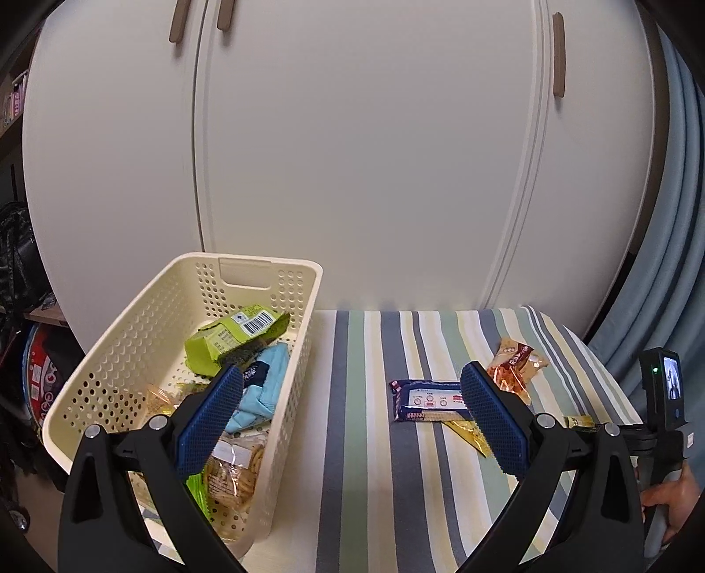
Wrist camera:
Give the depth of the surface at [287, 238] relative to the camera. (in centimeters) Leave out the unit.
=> 33.4
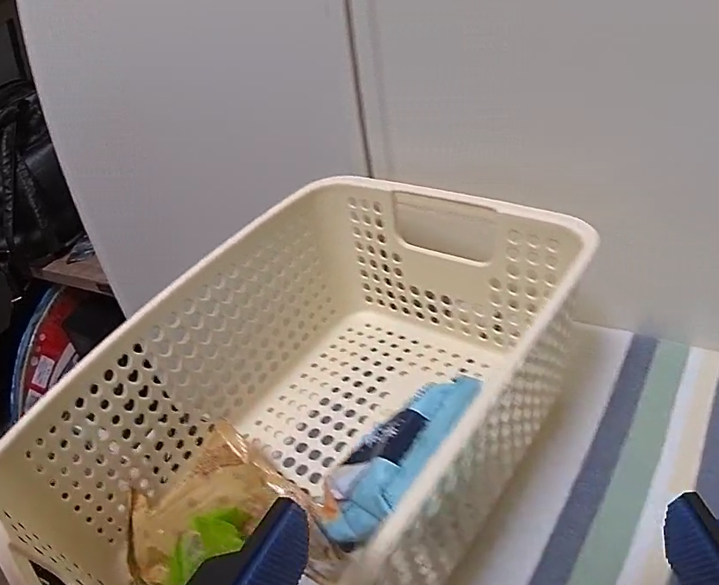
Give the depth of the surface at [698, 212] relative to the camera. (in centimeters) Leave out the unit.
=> 25.5
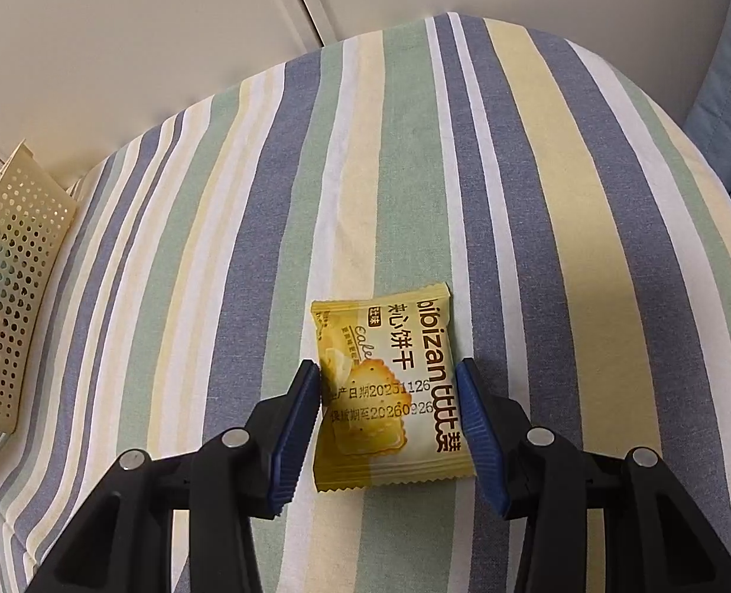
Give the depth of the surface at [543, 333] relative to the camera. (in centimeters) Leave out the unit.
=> 12.2
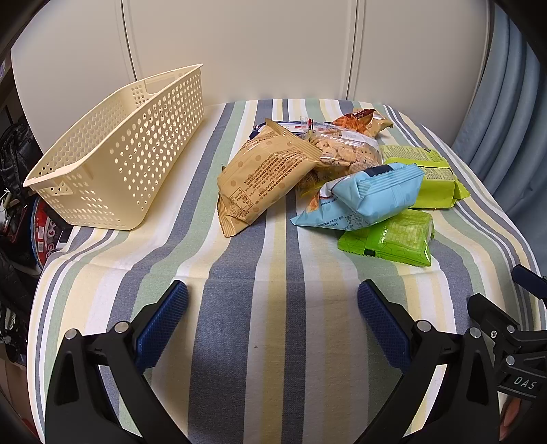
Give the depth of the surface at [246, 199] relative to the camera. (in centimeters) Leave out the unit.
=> 17.4
